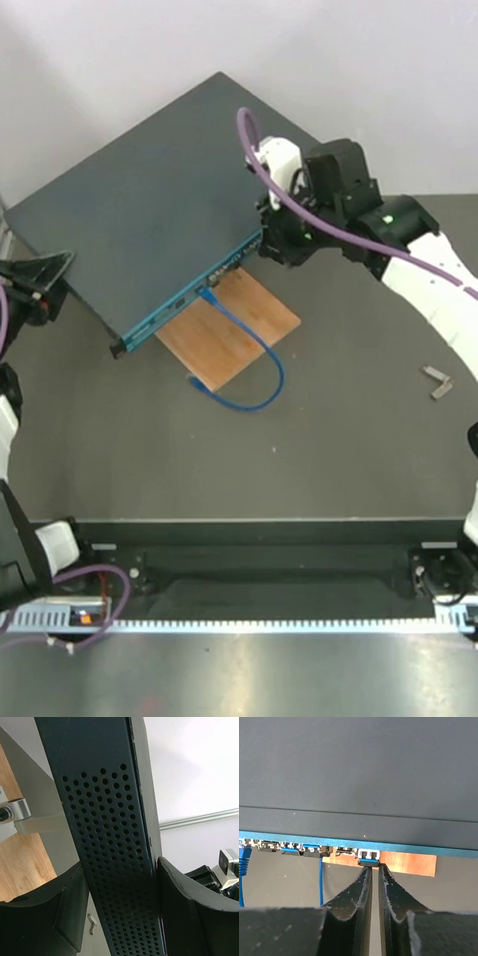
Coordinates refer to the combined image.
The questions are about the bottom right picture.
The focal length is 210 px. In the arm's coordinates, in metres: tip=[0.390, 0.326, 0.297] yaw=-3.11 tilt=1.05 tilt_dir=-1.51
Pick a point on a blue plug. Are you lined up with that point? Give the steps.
Blue plug: at (240, 859)
Spot straight below the gripper: (375, 867)
Gap right in the image ≈ -0.102 m
Gap up in the image ≈ 0.005 m
Image right, in the arm's axes = (cos(yaw), sin(yaw)) = (cos(-3.11), sin(-3.11)) = (-1.000, -0.032)
Image up, in the arm's axes = (-sin(yaw), cos(yaw)) = (0.032, -1.000)
Move = gap right × image right + gap up × image up = -0.102 × (-1.000, -0.032) + 0.005 × (0.032, -1.000) = (0.102, -0.002) m
Goal = tip + move = (0.390, 0.326) + (0.102, -0.002) = (0.492, 0.324) m
Distance to move = √(0.102² + (-0.002)²) = 0.102 m
Lined up (within 0.02 m)? 0.102 ≥ 0.02, so no
